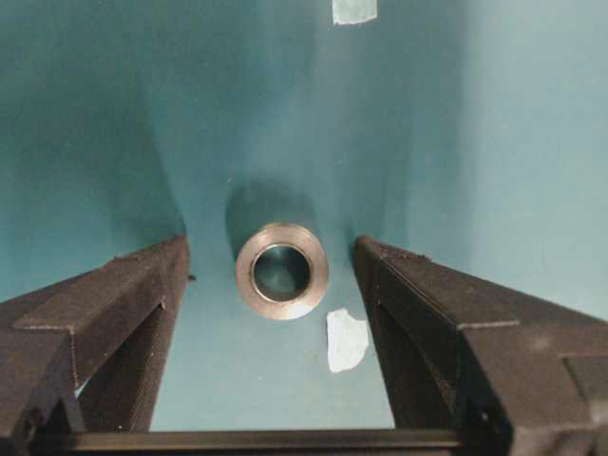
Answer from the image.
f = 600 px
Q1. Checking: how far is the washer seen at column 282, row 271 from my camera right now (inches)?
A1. About 6.3 in

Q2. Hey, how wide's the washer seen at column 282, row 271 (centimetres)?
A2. About 2.3 cm

